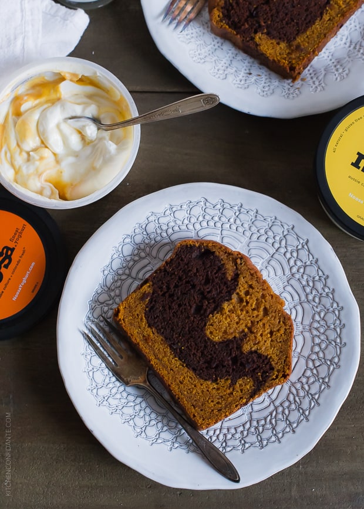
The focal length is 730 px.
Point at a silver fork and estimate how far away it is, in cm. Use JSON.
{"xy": [139, 377], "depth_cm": 54.0}
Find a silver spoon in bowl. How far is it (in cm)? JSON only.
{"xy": [162, 111], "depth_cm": 53.5}
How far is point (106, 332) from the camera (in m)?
0.55
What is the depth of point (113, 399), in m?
0.54
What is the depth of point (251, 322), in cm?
54.0
